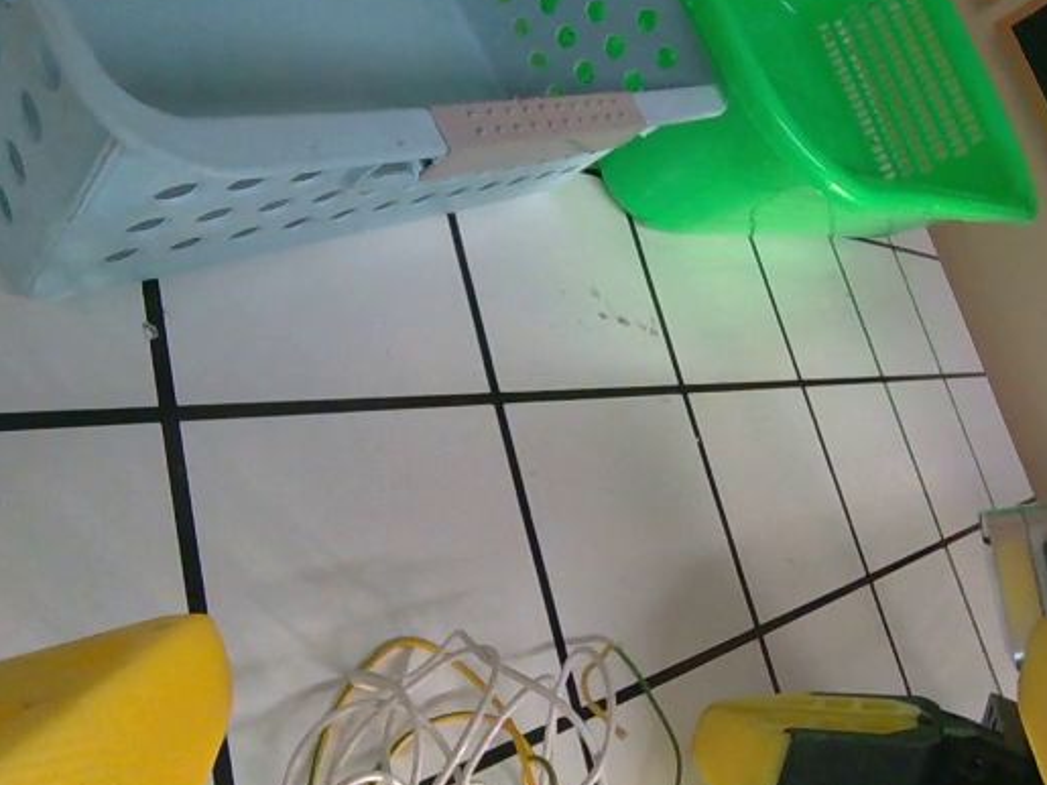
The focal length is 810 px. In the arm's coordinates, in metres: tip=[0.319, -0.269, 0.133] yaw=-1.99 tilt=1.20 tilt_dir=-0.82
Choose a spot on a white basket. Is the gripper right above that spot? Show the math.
White basket: at (188, 100)
Where the gripper would land: (204, 752)
Offset right in the picture ≈ -0.051 m
Offset up in the picture ≈ 0.156 m
Picture right, in the arm's axes = (cos(yaw), sin(yaw)) = (cos(-1.99), sin(-1.99)) = (-0.407, -0.913)
Picture up, in the arm's axes = (-sin(yaw), cos(yaw)) = (0.913, -0.407)
Move = offset right · picture right + offset up · picture up = -0.051 · (-0.407, -0.913) + 0.156 · (0.913, -0.407) = (0.163, -0.017) m
Target = tip + move = (0.319, -0.269) + (0.163, -0.017) = (0.482, -0.286) m
Length of the move = √(0.163² + (-0.017)²) = 0.164 m
Lined up (within 0.02 m)? 0.164 ≥ 0.02, so no
